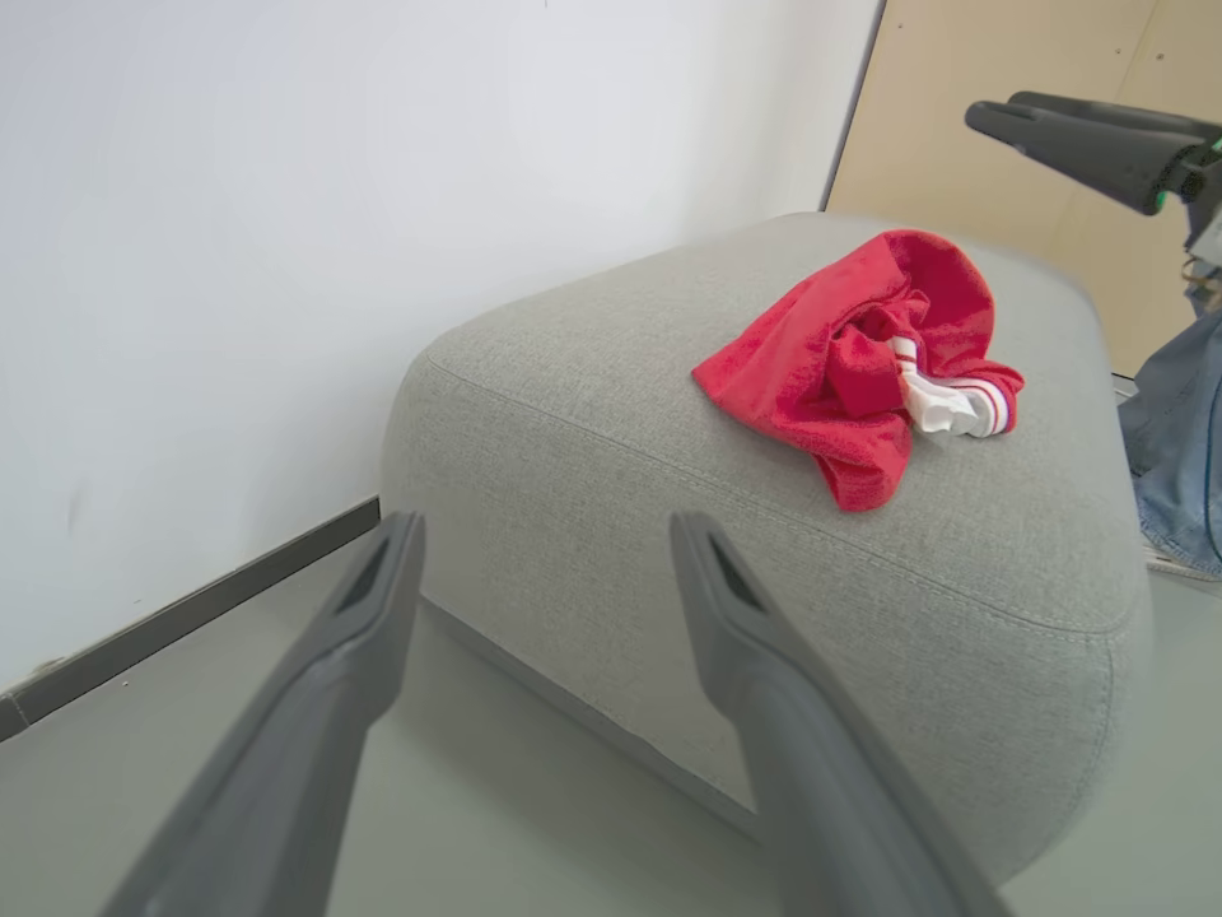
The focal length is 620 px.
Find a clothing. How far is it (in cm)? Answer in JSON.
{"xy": [858, 361], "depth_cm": 35.9}
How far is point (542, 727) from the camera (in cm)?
63.8
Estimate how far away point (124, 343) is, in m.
0.521
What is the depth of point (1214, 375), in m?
0.843
